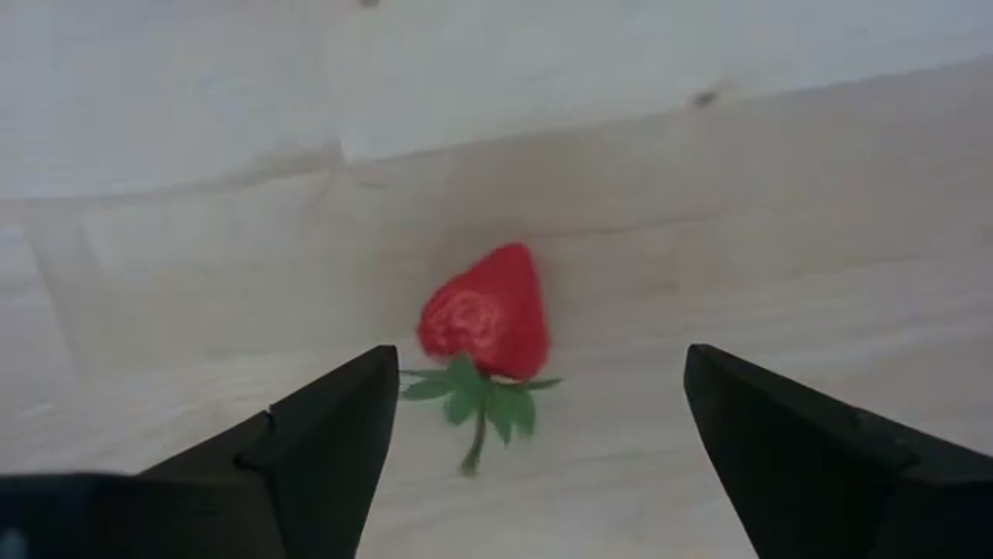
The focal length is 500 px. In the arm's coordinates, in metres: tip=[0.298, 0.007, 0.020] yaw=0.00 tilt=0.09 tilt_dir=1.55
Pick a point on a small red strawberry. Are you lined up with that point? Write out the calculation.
Small red strawberry: pixel (484, 311)
Going straight down, the gripper lands at: (542, 351)
Error right in the picture ≈ -0.013 m
Error up in the picture ≈ 0.012 m
Picture right, in the arm's axes = (cos(yaw), sin(yaw)) = (cos(0.00), sin(0.00)) = (1.000, 0.000)
Picture up, in the arm's axes = (-sin(yaw), cos(yaw)) = (0.000, 1.000)
Move = error right × picture right + error up × picture up = -0.013 × (1.000, 0.000) + 0.012 × (0.000, 1.000) = (-0.013, 0.012) m
New position = tip + move = (0.298, 0.007) + (-0.013, 0.012) = (0.285, 0.019) m
Length of the move = √((-0.013)² + 0.012²) = 0.018 m
Lined up (within 0.02 m)? 0.018 < 0.02, so yes
